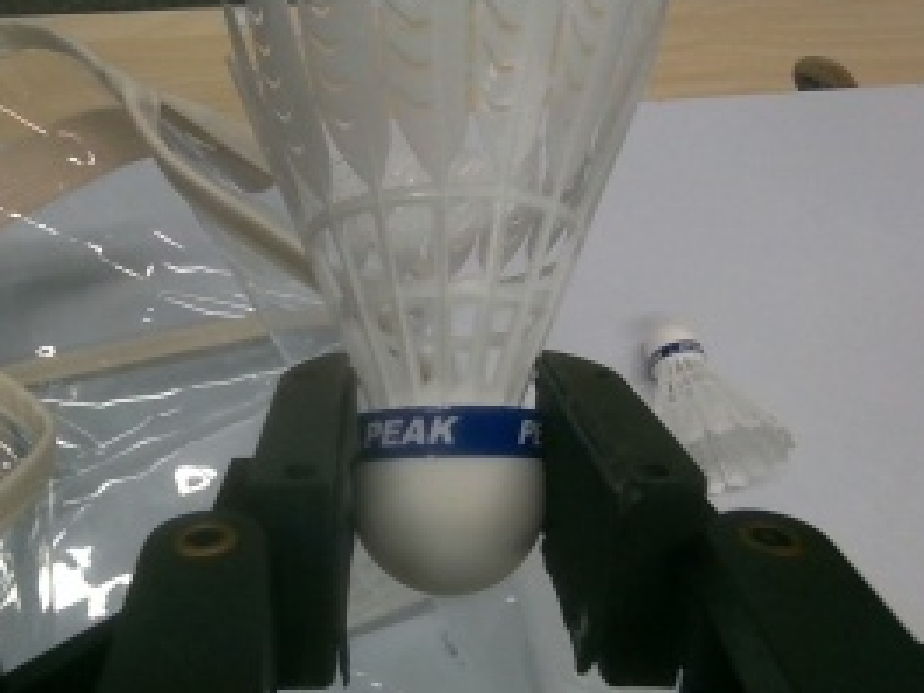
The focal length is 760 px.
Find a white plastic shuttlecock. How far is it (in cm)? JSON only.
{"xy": [729, 432], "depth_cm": 32.3}
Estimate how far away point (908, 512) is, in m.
0.377
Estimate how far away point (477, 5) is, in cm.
6.9
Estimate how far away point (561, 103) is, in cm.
7.3
